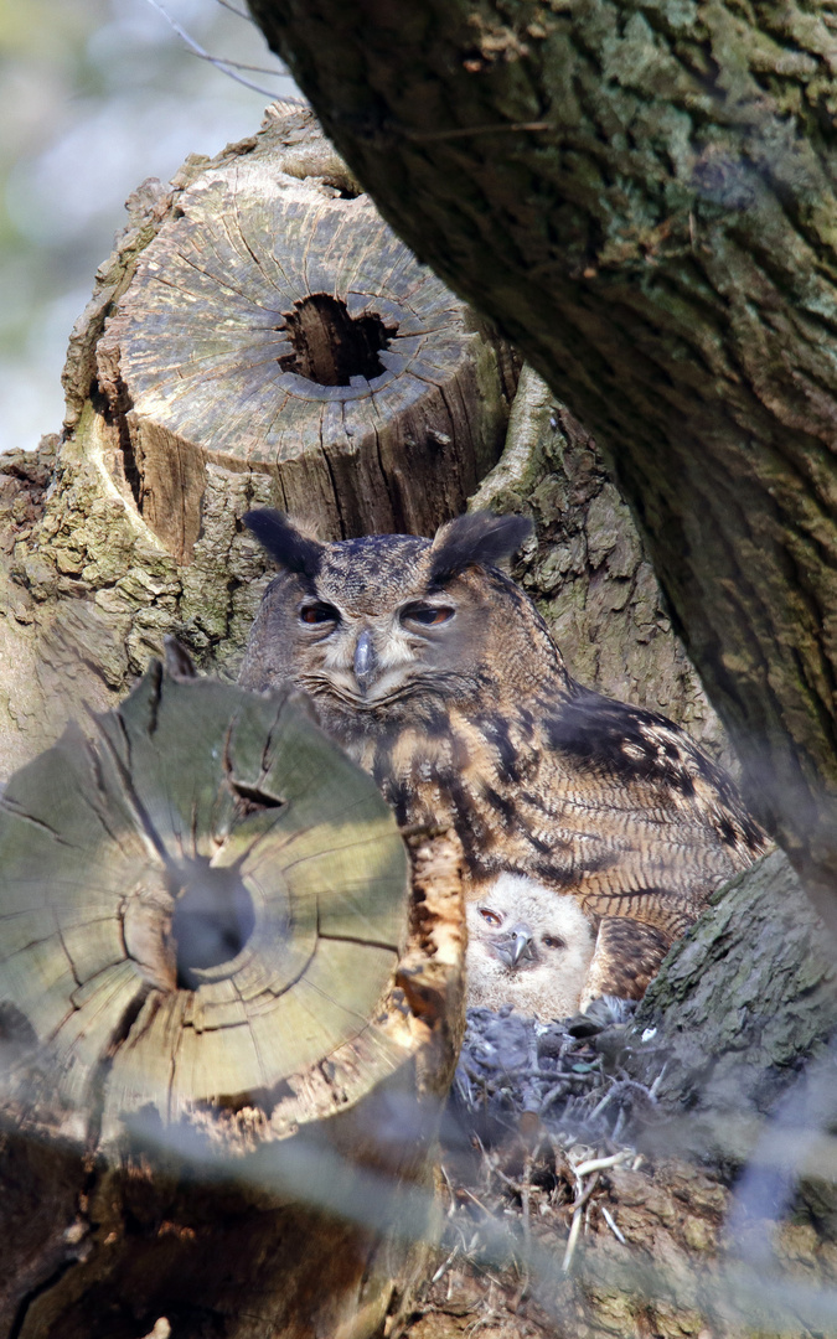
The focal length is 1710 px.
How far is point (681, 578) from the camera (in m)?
1.253
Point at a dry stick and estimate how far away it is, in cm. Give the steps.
Pixel: (575, 1224)
Edge pixels: (562, 1272), (595, 1172)
Apparent span = √((595 − 562)² + (1272 − 1172)²) = 105 px
Real span ≈ 8.5 cm
Depth = focal length × real span ÷ apparent span = 1710 × 8.5 ÷ 105 = 138.4 cm
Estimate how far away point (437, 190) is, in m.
1.117
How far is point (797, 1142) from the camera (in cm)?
138.4
